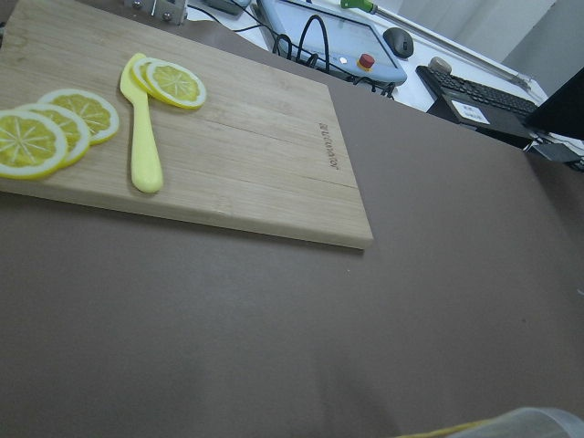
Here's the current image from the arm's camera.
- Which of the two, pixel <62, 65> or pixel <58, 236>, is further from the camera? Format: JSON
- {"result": "pixel <62, 65>"}
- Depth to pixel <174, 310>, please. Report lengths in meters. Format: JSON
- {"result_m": 0.284}
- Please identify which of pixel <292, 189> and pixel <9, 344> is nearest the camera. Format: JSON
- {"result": "pixel <9, 344>"}
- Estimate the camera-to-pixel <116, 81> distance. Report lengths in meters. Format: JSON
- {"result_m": 0.369}
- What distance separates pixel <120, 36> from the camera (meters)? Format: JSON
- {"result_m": 0.411}
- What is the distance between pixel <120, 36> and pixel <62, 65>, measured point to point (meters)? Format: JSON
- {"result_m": 0.079}
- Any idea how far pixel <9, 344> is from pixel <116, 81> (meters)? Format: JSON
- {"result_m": 0.234}
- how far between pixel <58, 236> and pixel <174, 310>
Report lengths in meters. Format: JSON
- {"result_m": 0.091}
